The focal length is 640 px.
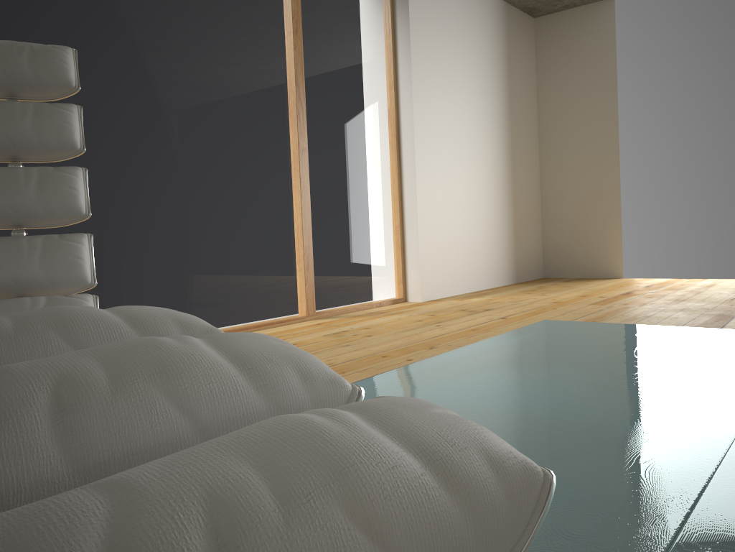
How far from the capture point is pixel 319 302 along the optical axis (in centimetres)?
384

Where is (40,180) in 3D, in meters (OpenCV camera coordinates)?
(-0.69, -0.16, 1.35)

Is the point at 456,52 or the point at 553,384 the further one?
the point at 456,52

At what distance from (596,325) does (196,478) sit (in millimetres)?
3065

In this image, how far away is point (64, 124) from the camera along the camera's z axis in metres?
1.42

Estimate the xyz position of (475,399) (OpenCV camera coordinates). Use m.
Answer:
(0.31, 0.41, 1.83)

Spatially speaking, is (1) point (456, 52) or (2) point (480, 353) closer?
(2) point (480, 353)

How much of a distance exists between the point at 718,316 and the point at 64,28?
3307 mm

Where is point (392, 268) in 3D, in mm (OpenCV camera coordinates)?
(177, 80, 4430)

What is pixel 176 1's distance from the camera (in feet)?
10.1

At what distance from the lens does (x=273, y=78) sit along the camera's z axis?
11.7 ft

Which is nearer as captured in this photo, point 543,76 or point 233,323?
point 233,323

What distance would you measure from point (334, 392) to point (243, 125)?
3104 millimetres

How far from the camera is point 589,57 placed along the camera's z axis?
570 centimetres

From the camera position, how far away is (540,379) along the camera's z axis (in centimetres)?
203

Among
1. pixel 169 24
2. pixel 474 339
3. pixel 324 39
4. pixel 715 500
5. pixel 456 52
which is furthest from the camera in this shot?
pixel 456 52

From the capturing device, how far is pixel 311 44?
3.82 metres

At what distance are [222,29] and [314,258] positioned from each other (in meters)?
1.36

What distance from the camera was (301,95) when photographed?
371 cm

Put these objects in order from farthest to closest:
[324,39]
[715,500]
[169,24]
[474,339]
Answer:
[324,39] → [169,24] → [474,339] → [715,500]

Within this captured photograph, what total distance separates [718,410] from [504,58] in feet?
14.5

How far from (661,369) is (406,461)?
205cm

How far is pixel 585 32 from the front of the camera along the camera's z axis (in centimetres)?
571
